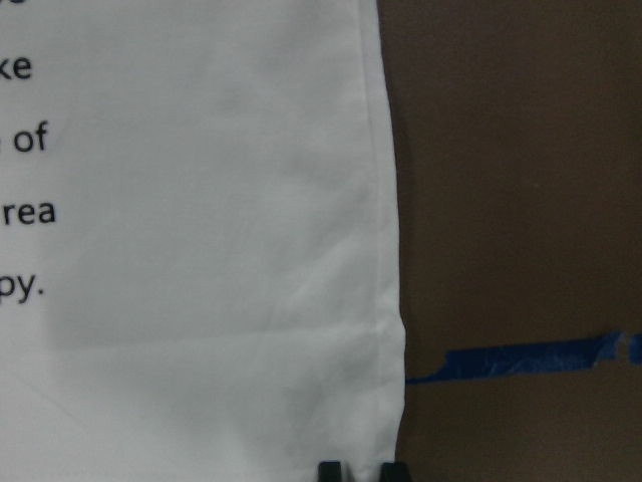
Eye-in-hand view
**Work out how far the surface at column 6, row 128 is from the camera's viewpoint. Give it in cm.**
Its depth is about 14.4 cm.

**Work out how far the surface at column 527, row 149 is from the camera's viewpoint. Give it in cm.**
Its depth is about 14.6 cm.

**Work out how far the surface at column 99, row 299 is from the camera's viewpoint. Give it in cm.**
Its depth is about 14.8 cm.

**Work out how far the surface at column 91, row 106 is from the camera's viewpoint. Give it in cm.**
Its depth is about 14.3 cm.

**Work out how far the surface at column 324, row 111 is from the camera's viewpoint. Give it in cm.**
Its depth is about 14.3 cm.

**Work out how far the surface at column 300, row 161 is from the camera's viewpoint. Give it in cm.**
Its depth is about 14.5 cm.

